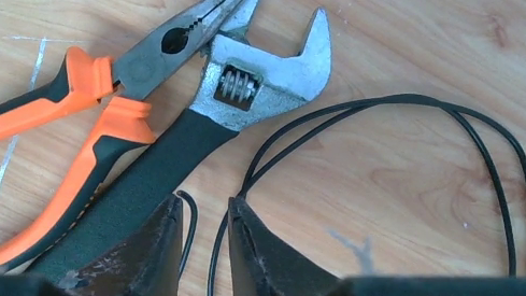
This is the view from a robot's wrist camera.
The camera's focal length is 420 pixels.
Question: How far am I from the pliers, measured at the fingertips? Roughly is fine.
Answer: 59 millimeters

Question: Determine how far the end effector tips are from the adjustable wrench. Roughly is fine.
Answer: 54 millimeters

